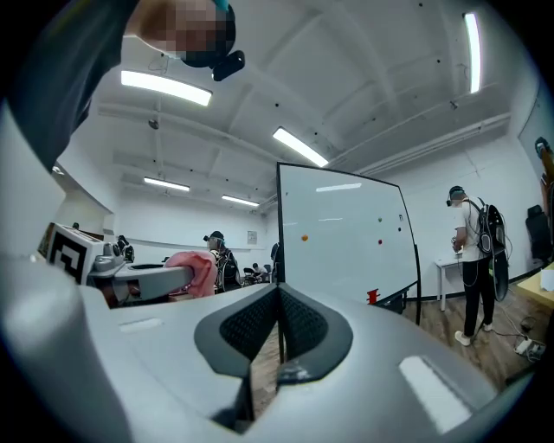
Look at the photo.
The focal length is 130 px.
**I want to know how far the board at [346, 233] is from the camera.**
Somewhere near 72 centimetres.

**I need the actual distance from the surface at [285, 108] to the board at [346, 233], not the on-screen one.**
Best guess: 254 centimetres.

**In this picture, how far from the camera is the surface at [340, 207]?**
Roughly 77 centimetres.

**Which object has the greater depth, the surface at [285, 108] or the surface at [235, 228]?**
The surface at [235, 228] is the farther one.

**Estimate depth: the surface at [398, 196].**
95 centimetres from the camera.

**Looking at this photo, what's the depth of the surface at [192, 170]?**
Approximately 330 centimetres.

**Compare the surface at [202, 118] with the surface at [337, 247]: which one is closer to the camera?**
Looks like the surface at [337, 247].

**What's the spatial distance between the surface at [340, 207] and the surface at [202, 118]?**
Around 294 centimetres, point to point.

